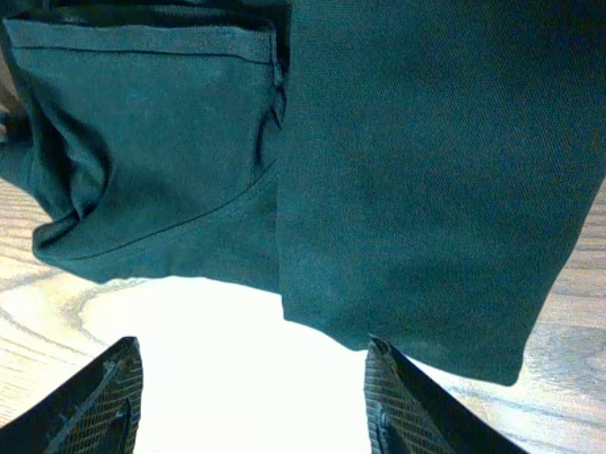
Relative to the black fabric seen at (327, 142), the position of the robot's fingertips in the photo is lower.
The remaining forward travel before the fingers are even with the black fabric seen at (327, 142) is 112 millimeters.
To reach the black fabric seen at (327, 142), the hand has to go right.
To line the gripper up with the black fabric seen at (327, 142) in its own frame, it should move 31 millimeters right and 22 millimeters up.
